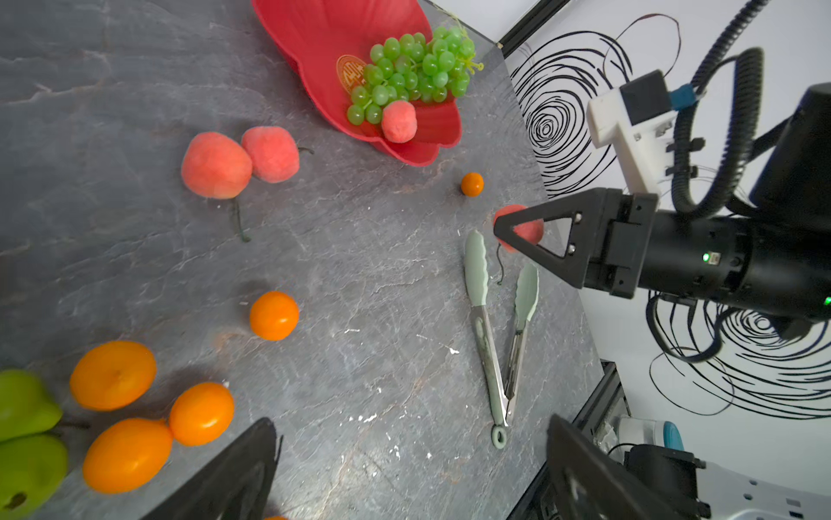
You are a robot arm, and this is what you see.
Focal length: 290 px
Q: how far is the red fruit bowl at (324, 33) off the gripper line vertically in the hand cam
Give it in centimeters. Reply in plain English.
A: In tool coordinates, the vertical delta from the gripper's pointing axis to the red fruit bowl is 15.9 cm up.
Q: From the jaws, how far left or right is the red fruit bowl in centimeters? Reply in plain English.
A: The side offset from the fingertips to the red fruit bowl works out to 9.5 cm to the left.
